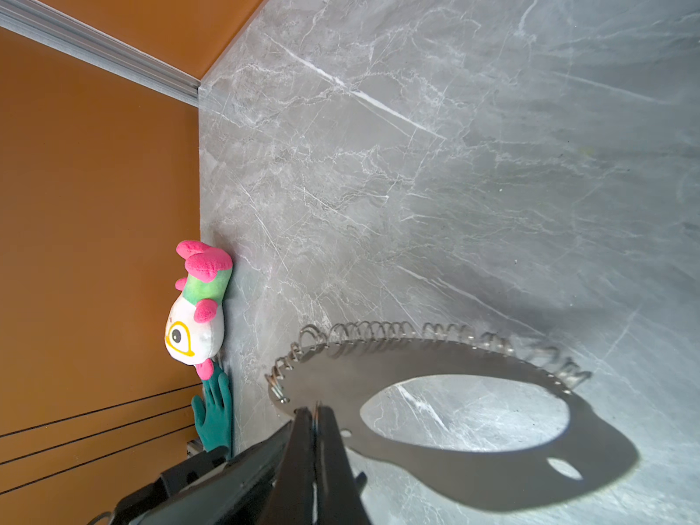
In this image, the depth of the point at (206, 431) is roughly 18.8in.
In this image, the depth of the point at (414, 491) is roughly 10.9in.
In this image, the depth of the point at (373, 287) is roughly 12.2in.
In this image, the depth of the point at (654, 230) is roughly 7.6in.
